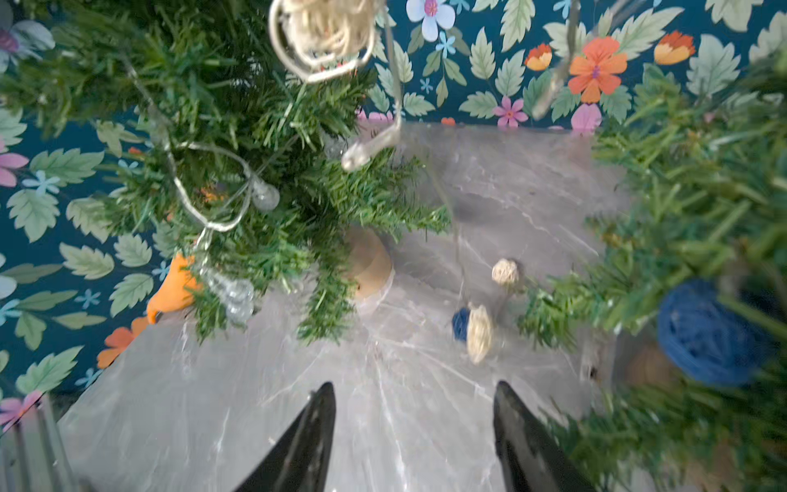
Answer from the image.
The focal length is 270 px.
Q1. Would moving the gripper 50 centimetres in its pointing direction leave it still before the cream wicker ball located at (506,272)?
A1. no

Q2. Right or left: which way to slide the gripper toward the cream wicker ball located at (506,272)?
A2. right

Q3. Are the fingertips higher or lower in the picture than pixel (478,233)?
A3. lower

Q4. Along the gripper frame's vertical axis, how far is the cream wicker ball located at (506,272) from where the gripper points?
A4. 9.7 centimetres down

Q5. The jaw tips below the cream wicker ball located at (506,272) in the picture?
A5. yes

